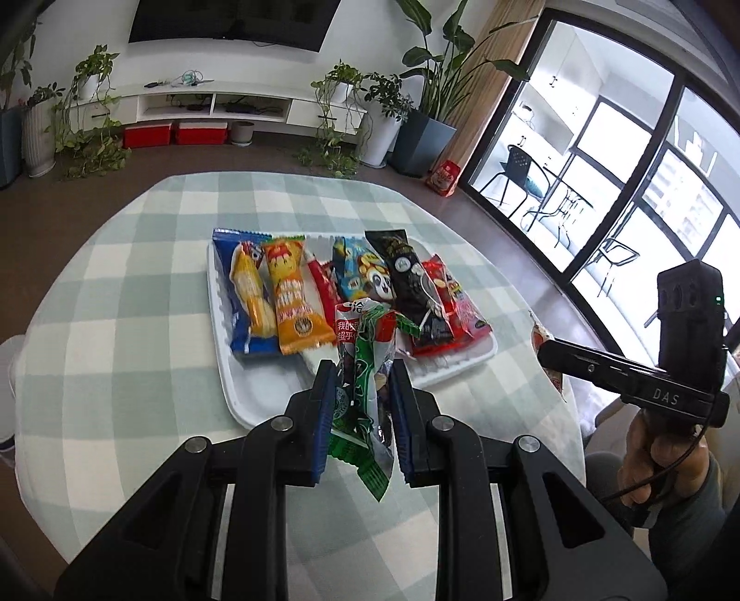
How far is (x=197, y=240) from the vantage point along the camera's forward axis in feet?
0.917

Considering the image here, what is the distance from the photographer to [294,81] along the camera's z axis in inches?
60.00

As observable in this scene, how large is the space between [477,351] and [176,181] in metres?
0.461

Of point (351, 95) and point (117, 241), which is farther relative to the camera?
point (351, 95)

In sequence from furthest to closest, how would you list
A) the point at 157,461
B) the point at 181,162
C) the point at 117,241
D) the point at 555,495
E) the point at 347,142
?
the point at 347,142 → the point at 181,162 → the point at 117,241 → the point at 157,461 → the point at 555,495

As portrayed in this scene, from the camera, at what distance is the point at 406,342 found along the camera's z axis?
26.8 centimetres

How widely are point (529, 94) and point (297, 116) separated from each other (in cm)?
236.4

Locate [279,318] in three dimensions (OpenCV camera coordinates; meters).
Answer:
(-0.062, 0.017, 0.210)

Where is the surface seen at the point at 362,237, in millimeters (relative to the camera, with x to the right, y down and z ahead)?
(2, -69, 332)

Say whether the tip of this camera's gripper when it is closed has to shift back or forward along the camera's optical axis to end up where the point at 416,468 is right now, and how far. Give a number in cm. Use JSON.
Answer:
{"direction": "back", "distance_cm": 6.9}

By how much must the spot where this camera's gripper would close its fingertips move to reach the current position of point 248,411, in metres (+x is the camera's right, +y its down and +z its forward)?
(-0.071, 0.037, 0.030)

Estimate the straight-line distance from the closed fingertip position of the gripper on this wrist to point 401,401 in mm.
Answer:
44

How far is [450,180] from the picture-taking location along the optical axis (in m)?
1.998

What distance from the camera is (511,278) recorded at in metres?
1.612

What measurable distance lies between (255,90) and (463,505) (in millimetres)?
1903

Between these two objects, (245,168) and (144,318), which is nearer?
(144,318)

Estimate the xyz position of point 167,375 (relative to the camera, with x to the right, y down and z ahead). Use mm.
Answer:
(-148, 61, 177)

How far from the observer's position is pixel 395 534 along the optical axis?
15.3cm

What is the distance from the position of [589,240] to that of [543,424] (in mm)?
2035

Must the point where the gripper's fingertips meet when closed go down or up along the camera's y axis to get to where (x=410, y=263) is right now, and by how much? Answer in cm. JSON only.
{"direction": "up", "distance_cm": 6.7}

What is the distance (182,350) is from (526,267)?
2.122 meters

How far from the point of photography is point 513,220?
7.448ft

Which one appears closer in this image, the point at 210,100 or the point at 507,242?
the point at 210,100

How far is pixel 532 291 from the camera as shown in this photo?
5.289 ft

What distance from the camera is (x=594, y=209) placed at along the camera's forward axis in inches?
85.55

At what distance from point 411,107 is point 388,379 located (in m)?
2.183

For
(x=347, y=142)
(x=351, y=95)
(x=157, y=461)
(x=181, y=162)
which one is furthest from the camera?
(x=347, y=142)
